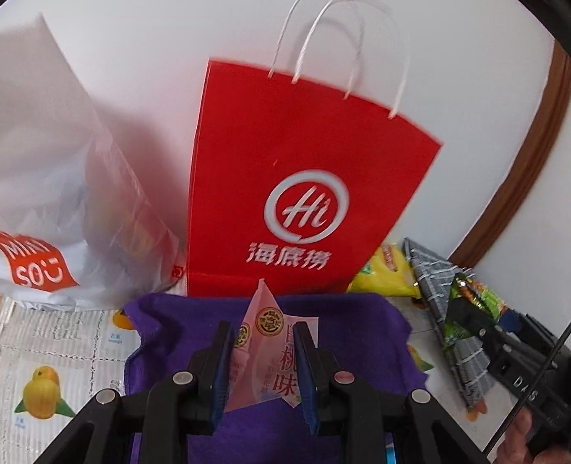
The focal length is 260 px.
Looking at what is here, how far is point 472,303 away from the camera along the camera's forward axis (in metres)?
0.15

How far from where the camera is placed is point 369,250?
1.019 ft

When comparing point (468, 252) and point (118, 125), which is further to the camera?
point (468, 252)

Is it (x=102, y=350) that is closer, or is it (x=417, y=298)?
(x=102, y=350)

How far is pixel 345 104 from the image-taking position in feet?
0.62

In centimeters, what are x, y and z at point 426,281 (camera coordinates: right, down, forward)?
(25.9, 8.1, 41.3)

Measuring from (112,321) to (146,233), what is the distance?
118 mm

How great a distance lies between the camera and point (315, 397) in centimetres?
6.5

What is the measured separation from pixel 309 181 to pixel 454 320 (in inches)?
6.83

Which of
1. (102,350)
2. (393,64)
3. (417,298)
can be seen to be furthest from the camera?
(417,298)

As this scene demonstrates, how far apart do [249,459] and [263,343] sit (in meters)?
0.19

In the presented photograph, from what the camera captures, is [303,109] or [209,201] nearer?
[303,109]

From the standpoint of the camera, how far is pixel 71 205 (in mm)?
144

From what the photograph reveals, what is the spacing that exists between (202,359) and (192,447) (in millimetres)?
181

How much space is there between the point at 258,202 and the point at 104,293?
0.19 m

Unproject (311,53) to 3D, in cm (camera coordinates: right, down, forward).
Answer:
(3.5, -20.9, 24.8)

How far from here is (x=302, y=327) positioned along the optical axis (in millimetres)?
108

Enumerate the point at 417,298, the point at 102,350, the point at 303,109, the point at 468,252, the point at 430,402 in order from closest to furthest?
the point at 430,402
the point at 303,109
the point at 102,350
the point at 417,298
the point at 468,252

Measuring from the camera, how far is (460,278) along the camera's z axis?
0.16m

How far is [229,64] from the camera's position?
0.15 meters

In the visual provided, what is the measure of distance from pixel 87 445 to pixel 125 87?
0.31 m

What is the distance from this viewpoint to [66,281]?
0.589 feet

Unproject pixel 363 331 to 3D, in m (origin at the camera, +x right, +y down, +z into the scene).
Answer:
(0.117, 0.141, 0.344)
